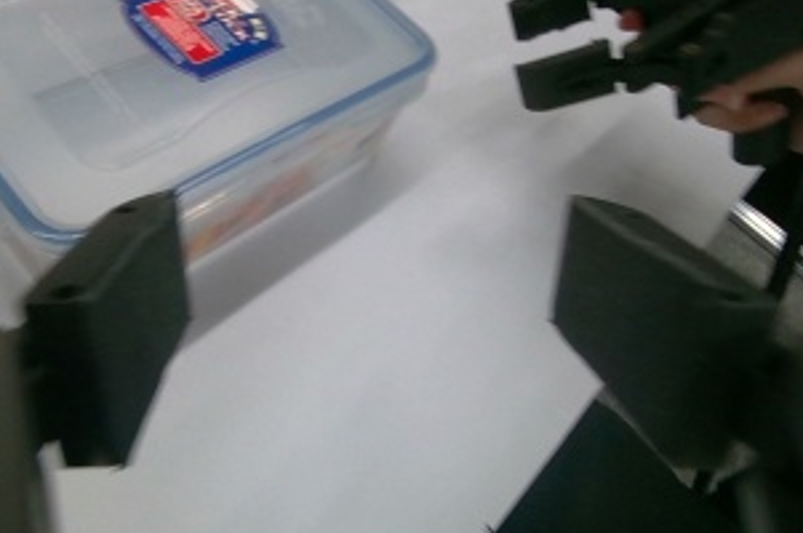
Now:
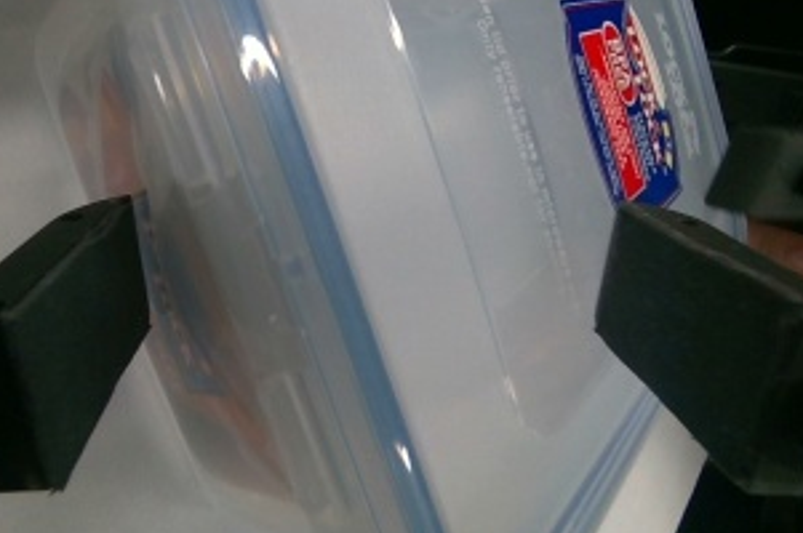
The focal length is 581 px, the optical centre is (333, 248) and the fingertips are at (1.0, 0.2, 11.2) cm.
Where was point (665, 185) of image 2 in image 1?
[255, 47]
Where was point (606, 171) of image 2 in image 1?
[166, 55]
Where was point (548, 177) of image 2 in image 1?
[102, 68]
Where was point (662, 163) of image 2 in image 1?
[250, 38]
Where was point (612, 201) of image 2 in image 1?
[174, 67]
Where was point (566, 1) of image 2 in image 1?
out of view
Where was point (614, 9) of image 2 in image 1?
out of view
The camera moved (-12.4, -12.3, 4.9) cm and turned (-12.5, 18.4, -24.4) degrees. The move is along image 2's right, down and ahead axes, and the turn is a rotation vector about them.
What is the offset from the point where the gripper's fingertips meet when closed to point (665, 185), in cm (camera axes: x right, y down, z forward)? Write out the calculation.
Same point in image 1: (255, 47)
Lens distortion: small
Corrected for the turn = (255, 47) rotated by (12.5, -18.4, 24.4) degrees = (177, -192)
Shift in x = 177 − 665 = -488 px
Pixels from centre = 177 − 333 = -156 px
Depth = (focal length × move right − pixels from centre × move ahead) ÷ shift = (581 × (-12.4) − (-156) × 4.9) ÷ (-488) = (-7204.4 − (-764.4)) ÷ (-488) = -6440 ÷ (-488) = 13.2 cm
Right of the camera = (x − centre x) × depth ÷ focal length = (665 − 333) × 13.2 ÷ 581 = 7.5 cm
Down from the camera = (y − centre y) × depth ÷ focal length = (185 − 248) × 13.2 ÷ 581 = -1.4 cm
Offset = (right, down, depth) − fingertips = (7.5, -1.4, 13.2) − (1.0, 0.2, 11.2) = (6.5, -1.6, 2.0) cm
Is that point where the fingertips would close? no
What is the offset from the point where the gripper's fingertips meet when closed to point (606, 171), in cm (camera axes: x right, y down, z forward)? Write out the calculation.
Same point in image 1: (166, 55)
Lens distortion: small
Corrected for the turn = (166, 55) rotated by (12.5, -18.4, 24.4) degrees = (64, -254)
Shift in x = 64 − 606 = -542 px
Pixels from centre = 64 − 333 = -269 px
Depth = (focal length × move right − pixels from centre × move ahead) ÷ shift = (581 × (-12.4) − (-269) × 4.9) ÷ (-542) = (-7204.4 − (-1318.1)) ÷ (-542) = -5886.3 ÷ (-542) = 10.9 cm
Right of the camera = (x − centre x) × depth ÷ focal length = (606 − 333) × 10.9 ÷ 581 = 5.1 cm
Down from the camera = (y − centre y) × depth ÷ focal length = (171 − 248) × 10.9 ÷ 581 = -1.4 cm
Offset = (right, down, depth) − fingertips = (5.1, -1.4, 10.9) − (1.0, 0.2, 11.2) = (4.1, -1.6, -0.3) cm
Is that point where the fingertips would close? maybe
